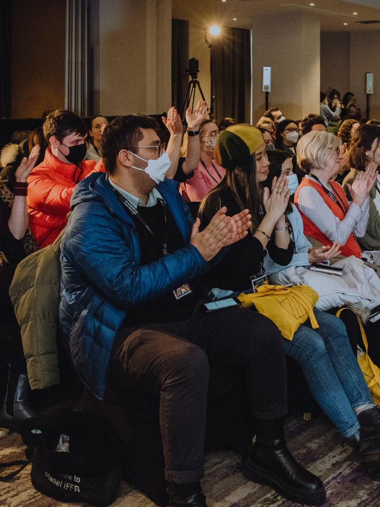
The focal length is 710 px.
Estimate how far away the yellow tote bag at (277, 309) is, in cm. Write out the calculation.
Endpoints: (237, 298), (317, 301)
Actual size ~ 30.6 cm
Size in pixels = sqrt((317 - 237)**2 + (301 - 298)**2) = 80 px
Distance = focal length * actual size / size in pixels = 710 * 30.6 / 80 = 271.6 cm
